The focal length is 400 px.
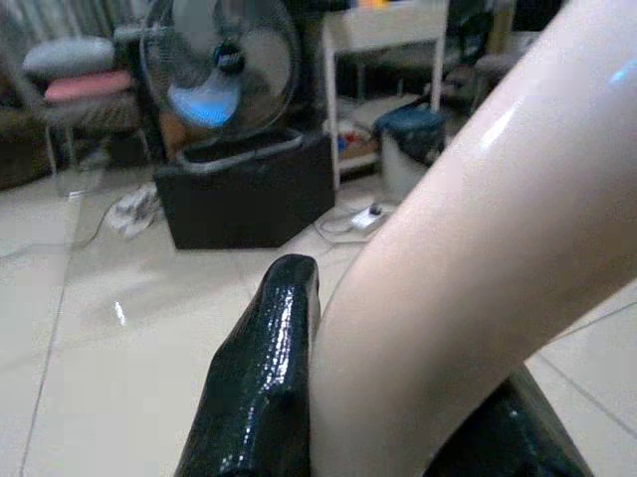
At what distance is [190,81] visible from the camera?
1053 millimetres

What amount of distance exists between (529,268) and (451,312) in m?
0.012

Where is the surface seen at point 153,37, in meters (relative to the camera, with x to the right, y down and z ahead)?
(-0.410, -0.487, 0.989)

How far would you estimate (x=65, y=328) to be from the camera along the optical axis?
3.345ft

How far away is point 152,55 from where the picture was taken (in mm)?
1003

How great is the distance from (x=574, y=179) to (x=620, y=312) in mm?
1103

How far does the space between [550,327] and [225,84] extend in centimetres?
112.5

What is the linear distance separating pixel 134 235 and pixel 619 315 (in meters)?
1.407

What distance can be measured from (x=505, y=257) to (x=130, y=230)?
59.03 inches

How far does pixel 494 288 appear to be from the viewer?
0.186 feet

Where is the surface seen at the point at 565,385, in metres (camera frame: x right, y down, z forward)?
(0.488, 0.300, 0.795)

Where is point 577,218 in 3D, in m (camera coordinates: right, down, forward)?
(0.033, -0.002, 0.051)

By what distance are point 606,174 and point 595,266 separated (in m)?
0.014

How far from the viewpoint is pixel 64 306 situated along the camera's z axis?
42.85 inches

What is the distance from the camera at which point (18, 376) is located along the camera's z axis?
0.914m

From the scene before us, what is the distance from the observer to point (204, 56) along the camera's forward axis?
1035 mm

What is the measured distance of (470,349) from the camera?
0.060 metres

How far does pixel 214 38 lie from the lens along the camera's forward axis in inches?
40.55
